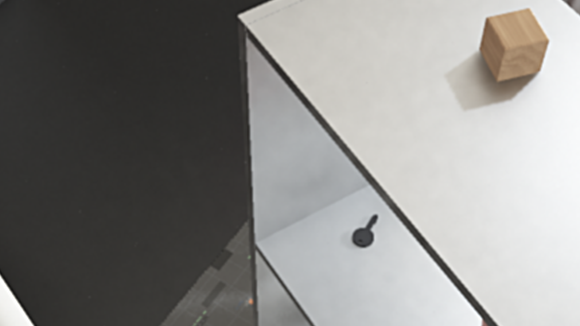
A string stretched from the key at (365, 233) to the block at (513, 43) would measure 33 cm.
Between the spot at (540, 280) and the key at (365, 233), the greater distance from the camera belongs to the key at (365, 233).
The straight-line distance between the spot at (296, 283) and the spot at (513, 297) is 37 cm.
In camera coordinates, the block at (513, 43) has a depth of 70 cm.
